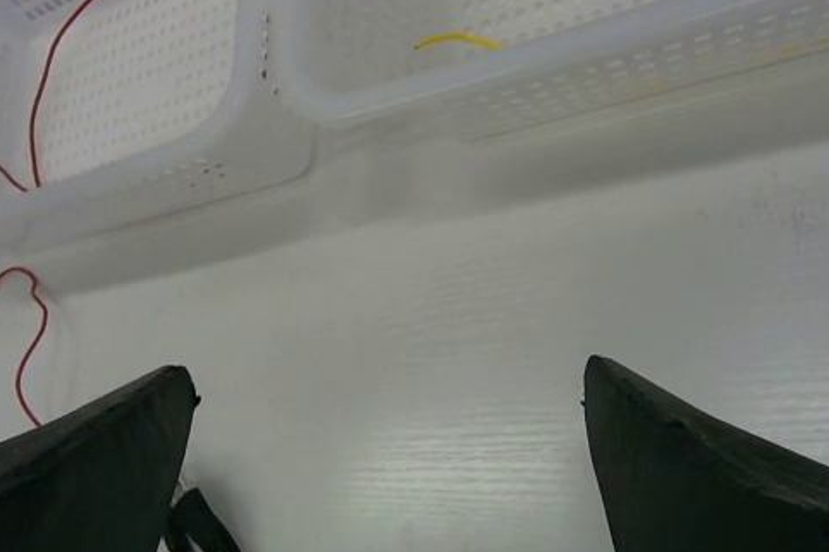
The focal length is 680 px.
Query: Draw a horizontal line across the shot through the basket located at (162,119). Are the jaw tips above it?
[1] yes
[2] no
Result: [2] no
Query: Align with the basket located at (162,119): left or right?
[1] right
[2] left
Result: [2] left
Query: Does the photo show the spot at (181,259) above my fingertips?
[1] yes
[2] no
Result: [1] yes
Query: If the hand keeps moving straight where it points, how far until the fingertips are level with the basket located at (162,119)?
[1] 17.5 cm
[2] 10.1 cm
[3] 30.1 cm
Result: [3] 30.1 cm
